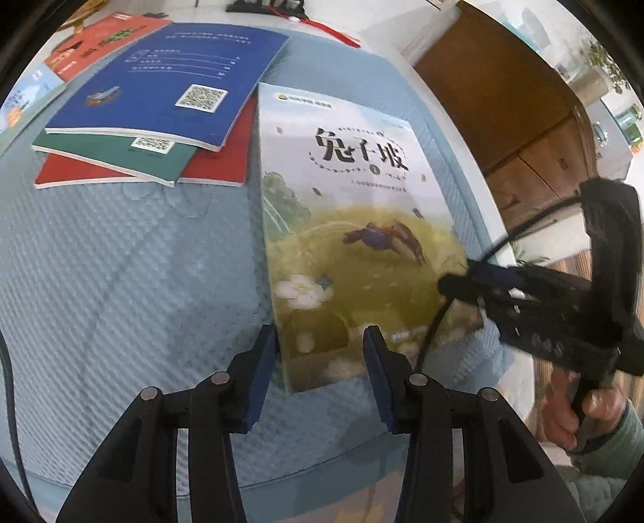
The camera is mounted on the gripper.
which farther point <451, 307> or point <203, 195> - point <451, 307>
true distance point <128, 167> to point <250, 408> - 14.6 cm
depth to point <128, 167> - 10.7 cm
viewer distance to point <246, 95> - 14.4 cm
